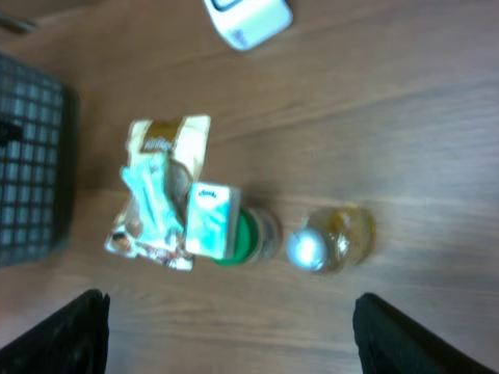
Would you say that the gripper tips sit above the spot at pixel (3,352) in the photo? yes
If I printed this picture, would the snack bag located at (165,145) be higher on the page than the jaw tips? yes
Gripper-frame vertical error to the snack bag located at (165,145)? down by 8.6 cm
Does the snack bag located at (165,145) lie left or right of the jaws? left
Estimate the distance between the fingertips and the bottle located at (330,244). 16.9 cm
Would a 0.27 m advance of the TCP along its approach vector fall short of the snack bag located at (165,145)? yes
